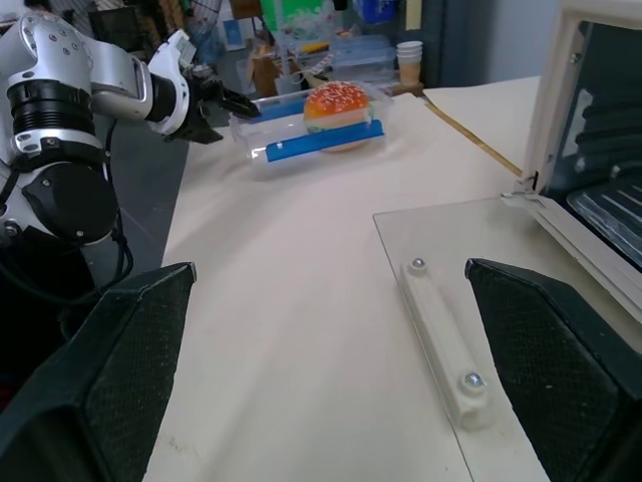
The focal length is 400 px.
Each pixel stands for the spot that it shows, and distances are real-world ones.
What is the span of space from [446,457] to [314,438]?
0.241 feet

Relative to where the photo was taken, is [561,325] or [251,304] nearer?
[561,325]

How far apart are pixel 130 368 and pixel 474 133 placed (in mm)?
541

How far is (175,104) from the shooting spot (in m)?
0.421

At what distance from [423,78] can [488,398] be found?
3.318 feet

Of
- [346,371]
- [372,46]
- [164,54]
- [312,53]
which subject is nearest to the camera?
[346,371]

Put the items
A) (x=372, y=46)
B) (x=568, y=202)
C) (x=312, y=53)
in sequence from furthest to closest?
(x=312, y=53), (x=372, y=46), (x=568, y=202)

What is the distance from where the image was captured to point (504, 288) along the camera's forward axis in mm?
85

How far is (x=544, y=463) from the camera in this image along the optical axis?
2.79 inches

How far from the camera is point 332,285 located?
331mm

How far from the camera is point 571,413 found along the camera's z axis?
0.213ft

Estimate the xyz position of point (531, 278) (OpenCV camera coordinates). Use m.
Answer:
(0.043, 0.008, 0.079)

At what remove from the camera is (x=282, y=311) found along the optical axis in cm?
31.6

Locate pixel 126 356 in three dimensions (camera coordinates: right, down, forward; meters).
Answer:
(-0.031, 0.019, 0.065)

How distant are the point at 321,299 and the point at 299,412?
96 mm

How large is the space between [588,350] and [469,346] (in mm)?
217

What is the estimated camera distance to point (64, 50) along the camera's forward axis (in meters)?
0.308

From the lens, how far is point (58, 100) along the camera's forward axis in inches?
11.60

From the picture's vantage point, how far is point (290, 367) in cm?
27.3

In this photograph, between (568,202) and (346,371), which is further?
(568,202)

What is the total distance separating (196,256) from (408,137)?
325 mm

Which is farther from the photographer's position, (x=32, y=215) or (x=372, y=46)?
(x=372, y=46)

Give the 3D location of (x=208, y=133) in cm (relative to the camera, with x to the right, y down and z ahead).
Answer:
(-13.0, -12.9, 47.7)
